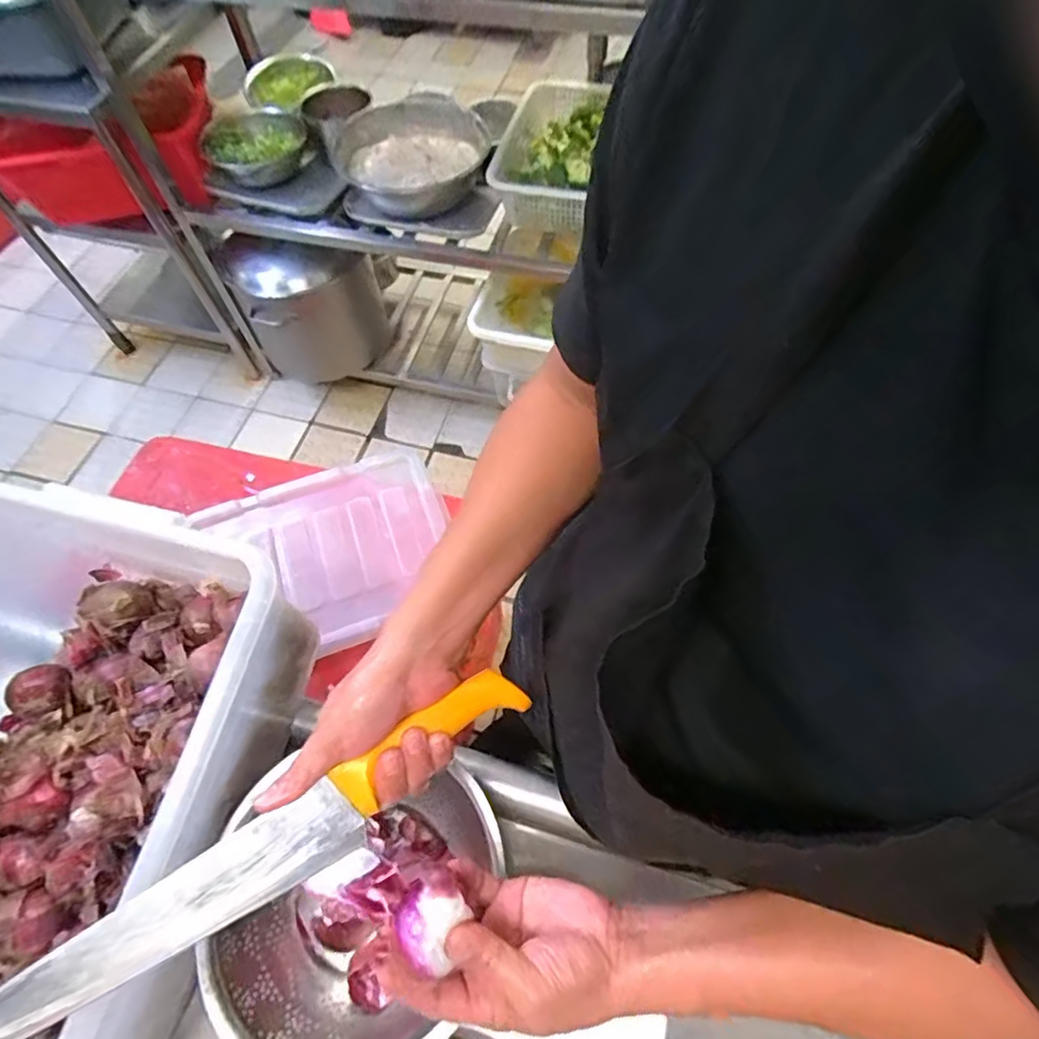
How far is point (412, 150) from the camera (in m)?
1.266
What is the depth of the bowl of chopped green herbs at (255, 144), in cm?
135.6
